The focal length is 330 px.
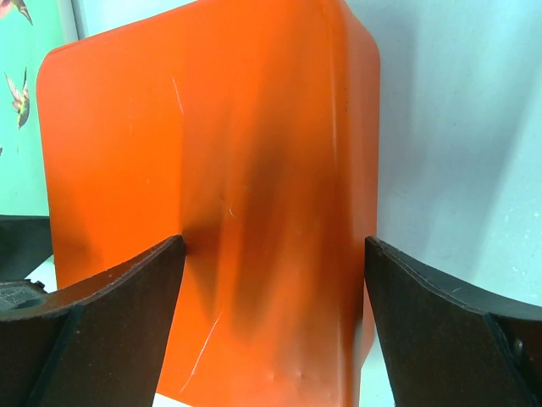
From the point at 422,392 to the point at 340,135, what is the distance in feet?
0.276

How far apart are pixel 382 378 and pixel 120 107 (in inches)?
7.78

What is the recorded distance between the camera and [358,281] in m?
0.132

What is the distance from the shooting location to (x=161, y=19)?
0.477ft

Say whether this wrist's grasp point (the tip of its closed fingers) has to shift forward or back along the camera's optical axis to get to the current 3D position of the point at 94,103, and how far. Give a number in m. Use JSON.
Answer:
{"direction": "forward", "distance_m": 0.020}

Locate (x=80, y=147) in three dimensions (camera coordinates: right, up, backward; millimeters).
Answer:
(-107, 32, -180)

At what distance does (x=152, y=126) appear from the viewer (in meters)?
0.157

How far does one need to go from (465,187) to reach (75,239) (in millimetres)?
208

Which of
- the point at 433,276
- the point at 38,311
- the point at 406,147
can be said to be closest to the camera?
the point at 38,311

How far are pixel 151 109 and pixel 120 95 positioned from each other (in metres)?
0.020

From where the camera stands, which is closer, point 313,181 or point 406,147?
point 313,181

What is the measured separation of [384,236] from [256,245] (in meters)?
0.069

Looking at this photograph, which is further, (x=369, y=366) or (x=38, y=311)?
(x=369, y=366)

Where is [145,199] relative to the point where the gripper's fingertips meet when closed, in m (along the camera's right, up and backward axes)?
(-0.063, 0.020, -0.015)

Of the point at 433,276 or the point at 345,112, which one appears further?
the point at 345,112

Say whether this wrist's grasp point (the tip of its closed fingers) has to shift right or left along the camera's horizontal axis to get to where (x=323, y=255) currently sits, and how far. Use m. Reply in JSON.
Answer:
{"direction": "right", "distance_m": 0.020}

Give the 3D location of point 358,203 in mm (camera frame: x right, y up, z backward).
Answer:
(33, 1, -132)

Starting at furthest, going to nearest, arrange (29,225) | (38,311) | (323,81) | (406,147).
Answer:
(29,225) > (406,147) > (323,81) > (38,311)

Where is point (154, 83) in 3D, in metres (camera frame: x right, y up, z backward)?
(-0.055, 0.056, -0.152)

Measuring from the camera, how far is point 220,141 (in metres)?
0.141

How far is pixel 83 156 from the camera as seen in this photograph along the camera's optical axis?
0.180 meters

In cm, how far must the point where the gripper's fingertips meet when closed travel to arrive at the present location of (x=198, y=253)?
3.5

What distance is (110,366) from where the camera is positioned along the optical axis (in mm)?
84

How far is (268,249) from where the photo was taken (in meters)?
0.138

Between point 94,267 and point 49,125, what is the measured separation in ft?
0.281

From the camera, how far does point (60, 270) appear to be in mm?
204

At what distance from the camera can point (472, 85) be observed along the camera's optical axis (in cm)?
13.8
